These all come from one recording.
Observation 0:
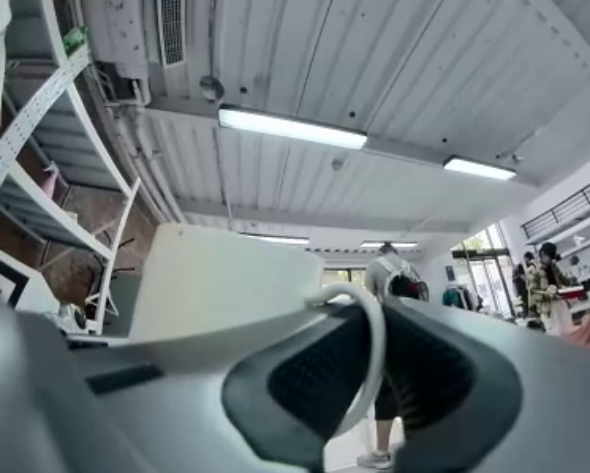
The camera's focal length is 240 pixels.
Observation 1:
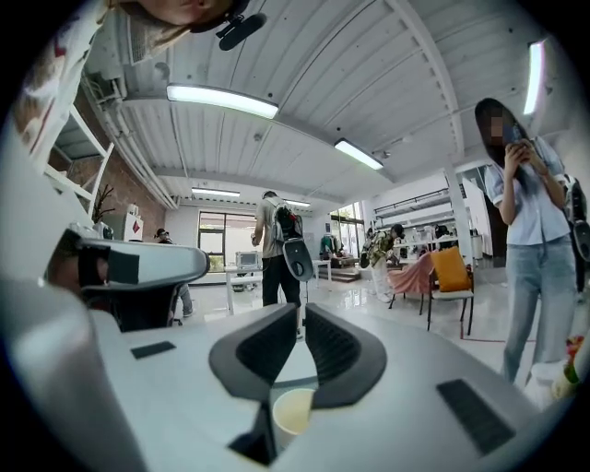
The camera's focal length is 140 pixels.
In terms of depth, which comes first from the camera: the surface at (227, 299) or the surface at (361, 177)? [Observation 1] The surface at (227, 299)
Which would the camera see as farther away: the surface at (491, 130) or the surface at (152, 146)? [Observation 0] The surface at (152, 146)
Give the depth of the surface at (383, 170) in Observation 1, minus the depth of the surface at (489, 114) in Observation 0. 1.27 meters
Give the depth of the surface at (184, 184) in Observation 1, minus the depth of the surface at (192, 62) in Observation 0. 1.40 meters
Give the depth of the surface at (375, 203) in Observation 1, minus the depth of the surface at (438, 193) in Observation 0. 3.35 meters
